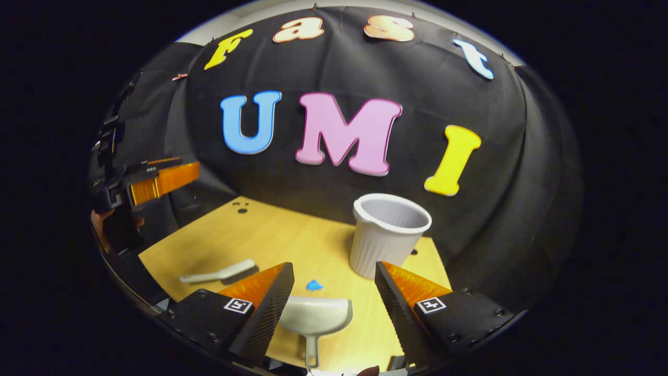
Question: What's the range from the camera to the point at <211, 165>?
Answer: About 0.732 meters.

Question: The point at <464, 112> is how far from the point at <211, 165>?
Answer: Just about 1.193 meters.

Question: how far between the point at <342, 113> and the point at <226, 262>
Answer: About 0.680 meters, straight-line.

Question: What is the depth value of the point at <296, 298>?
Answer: Depth: 0.359 meters.

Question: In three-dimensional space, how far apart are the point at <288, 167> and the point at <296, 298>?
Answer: I'd say 0.531 meters.

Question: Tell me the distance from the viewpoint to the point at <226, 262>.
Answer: The camera is 0.424 meters from the point at <226, 262>.

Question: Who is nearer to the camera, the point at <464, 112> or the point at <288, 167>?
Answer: The point at <464, 112> is nearer.

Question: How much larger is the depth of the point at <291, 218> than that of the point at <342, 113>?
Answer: Roughly 0.274 meters farther from the camera.

